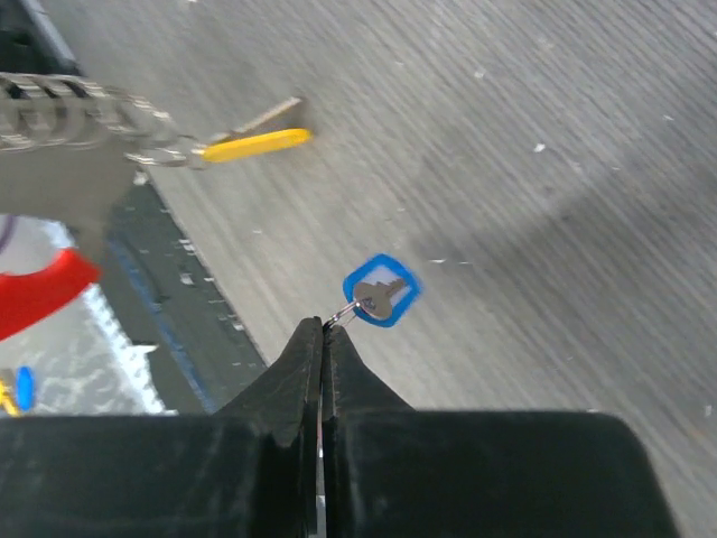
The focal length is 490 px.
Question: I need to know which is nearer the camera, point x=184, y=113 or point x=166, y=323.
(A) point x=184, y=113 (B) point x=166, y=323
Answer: A

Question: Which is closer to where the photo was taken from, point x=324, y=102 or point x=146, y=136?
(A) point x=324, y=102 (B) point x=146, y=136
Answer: B

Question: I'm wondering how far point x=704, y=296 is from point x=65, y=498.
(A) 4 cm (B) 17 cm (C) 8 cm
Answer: B

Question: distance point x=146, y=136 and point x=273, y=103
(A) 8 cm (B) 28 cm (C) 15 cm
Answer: A

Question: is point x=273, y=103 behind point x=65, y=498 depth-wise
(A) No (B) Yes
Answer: B

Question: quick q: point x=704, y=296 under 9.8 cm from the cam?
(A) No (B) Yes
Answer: A

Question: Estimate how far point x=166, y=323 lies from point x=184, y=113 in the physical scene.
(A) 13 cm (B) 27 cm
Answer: A

